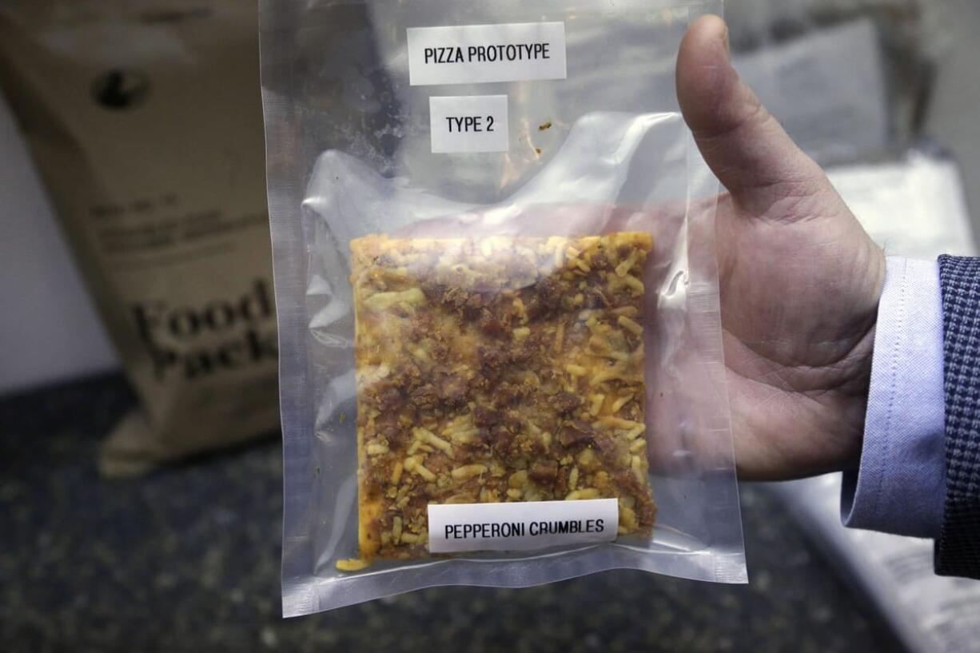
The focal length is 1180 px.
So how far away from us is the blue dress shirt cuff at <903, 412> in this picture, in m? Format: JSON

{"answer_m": 0.409}

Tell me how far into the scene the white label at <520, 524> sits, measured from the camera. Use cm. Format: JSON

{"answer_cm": 39.7}

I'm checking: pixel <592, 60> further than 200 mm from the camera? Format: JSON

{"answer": true}

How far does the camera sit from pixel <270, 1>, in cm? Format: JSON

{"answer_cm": 40.1}

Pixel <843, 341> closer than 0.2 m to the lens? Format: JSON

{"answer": false}

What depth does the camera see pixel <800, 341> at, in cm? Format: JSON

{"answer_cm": 43.1}

